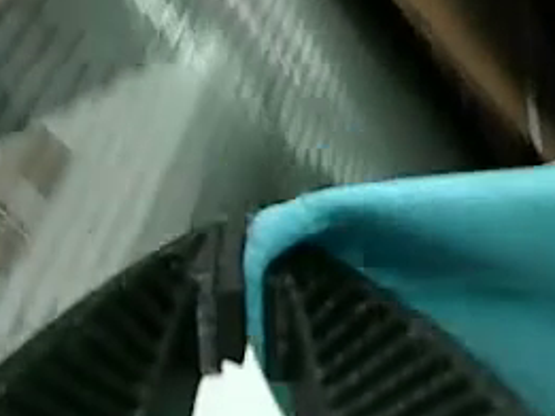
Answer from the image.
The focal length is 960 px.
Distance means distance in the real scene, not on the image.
Question: Measure how far the spot at pixel (x=362, y=366) and the spot at pixel (x=62, y=66) are from each other. Round it. Tell me briefly.
Answer: Estimated: 87cm.

Question: Distance of the spot at pixel (x=477, y=402) from the lens? Round it. Tell me briefly.
Answer: The spot at pixel (x=477, y=402) sits about 10cm away.

Question: From where the camera is, is the spot at pixel (x=126, y=340) the more distant one compared to the spot at pixel (x=62, y=162)?
Answer: No

Question: How far back from the lens is the spot at pixel (x=62, y=66)? Round it. Tell me briefly.
Answer: Somewhere near 93cm.

